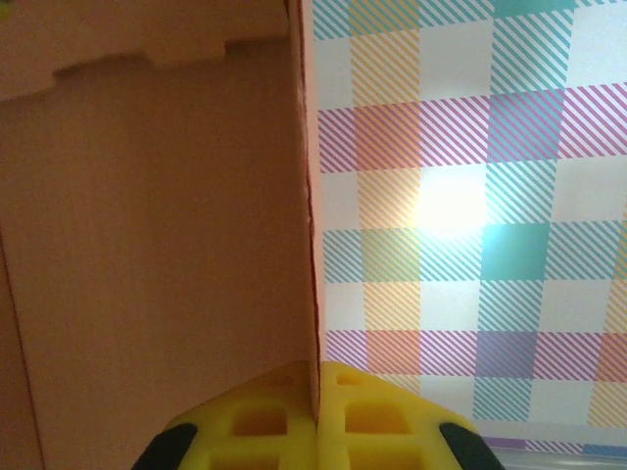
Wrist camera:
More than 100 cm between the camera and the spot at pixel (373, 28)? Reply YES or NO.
NO
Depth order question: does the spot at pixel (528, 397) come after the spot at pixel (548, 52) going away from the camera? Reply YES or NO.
YES
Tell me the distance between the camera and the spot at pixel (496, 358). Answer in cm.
61.4
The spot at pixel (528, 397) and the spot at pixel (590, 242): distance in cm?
27.5
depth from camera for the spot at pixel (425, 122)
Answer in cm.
51.6
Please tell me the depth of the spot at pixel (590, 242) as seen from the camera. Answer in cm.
53.2
